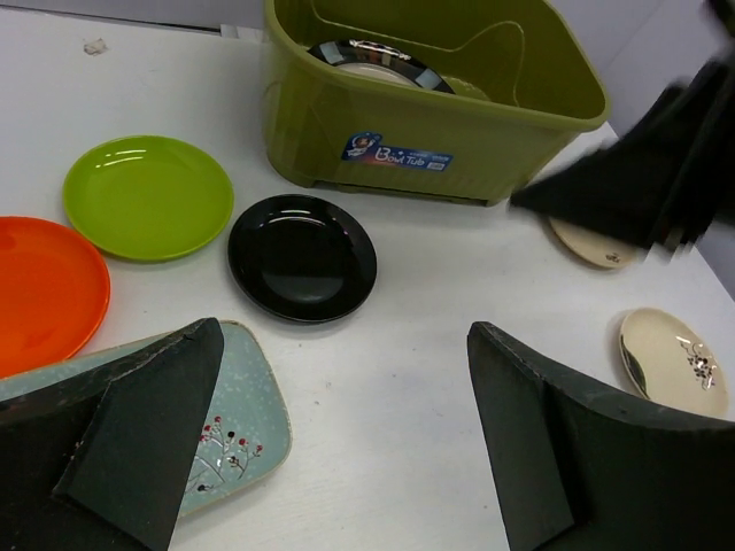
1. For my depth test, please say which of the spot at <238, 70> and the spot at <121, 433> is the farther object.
The farther one is the spot at <238, 70>.
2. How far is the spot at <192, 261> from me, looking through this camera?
I'd say 42.9 centimeters.
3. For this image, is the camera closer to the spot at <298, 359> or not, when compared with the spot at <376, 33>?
yes
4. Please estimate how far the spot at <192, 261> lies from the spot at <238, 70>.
Somewhere around 29.9 centimeters.
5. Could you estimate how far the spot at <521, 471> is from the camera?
I'd estimate 10.0 centimeters.
